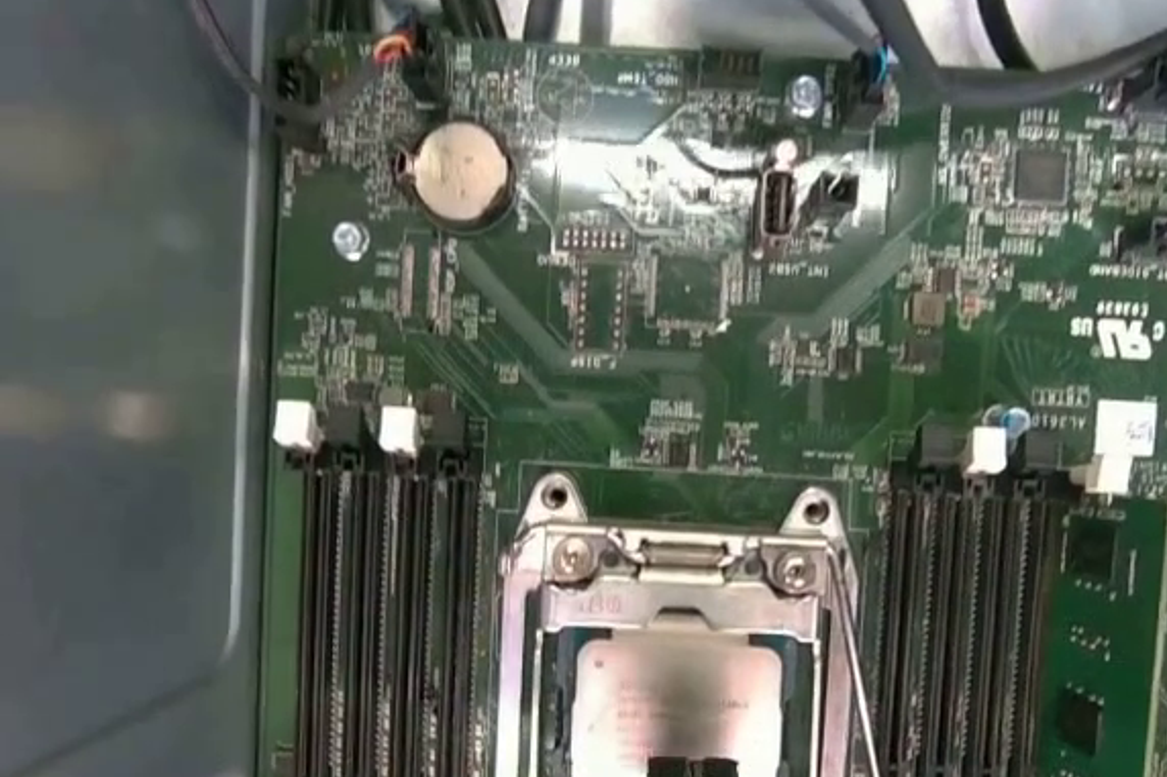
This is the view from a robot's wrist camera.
- Looking at the picture, what's the actual width of the coin battery?
- About 22 mm
- what depth is the silver cpu cover at
- About 168 mm
